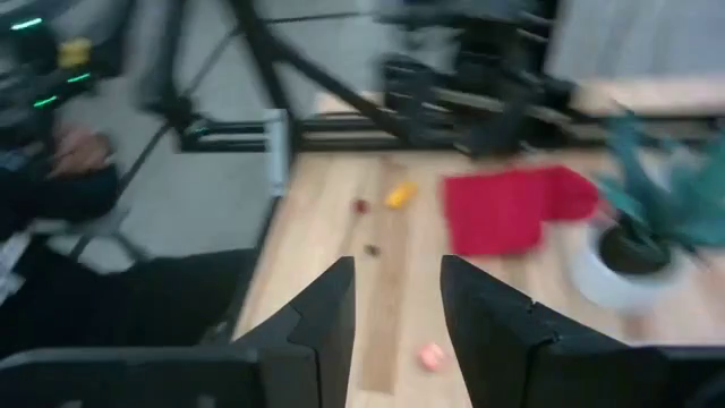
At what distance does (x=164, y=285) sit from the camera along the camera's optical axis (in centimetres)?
84.8

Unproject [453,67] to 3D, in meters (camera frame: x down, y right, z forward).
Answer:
(-0.128, 0.083, 0.338)

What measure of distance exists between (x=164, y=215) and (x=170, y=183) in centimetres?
22.9

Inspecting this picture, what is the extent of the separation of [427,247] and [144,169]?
6.780 ft

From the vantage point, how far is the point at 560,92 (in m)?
0.316

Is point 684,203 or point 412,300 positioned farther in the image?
point 412,300

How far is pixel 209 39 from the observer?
2.855 metres

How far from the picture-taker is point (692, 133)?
0.575m

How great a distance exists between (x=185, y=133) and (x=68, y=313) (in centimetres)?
46.8

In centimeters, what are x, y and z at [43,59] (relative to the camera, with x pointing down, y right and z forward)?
(-20.1, -44.0, 50.1)

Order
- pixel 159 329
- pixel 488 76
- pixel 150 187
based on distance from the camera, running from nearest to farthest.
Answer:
pixel 488 76 < pixel 159 329 < pixel 150 187

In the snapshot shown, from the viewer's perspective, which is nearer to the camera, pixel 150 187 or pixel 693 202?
pixel 693 202

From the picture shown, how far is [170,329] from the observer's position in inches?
30.28

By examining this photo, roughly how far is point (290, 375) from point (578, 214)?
1.924 feet

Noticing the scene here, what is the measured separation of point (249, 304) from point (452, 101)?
40.2cm

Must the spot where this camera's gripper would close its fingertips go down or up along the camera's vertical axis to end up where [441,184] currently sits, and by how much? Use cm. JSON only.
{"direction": "up", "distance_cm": 5.5}

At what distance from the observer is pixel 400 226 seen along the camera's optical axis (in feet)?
1.902

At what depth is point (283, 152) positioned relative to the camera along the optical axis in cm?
65.6

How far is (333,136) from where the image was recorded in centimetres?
71.2

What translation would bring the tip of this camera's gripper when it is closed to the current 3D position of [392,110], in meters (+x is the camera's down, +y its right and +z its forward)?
(-0.117, 0.019, 0.271)

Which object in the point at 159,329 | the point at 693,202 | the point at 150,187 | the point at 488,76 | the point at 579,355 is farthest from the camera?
the point at 150,187

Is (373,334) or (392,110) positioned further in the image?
(373,334)

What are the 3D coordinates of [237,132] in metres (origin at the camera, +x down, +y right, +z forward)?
(-0.155, -0.265, 0.769)

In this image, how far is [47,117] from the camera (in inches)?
19.54

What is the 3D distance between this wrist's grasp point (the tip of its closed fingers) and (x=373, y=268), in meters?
0.441

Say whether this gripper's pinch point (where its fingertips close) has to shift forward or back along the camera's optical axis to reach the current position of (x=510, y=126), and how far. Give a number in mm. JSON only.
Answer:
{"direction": "forward", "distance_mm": 215}

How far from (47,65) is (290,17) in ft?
8.842
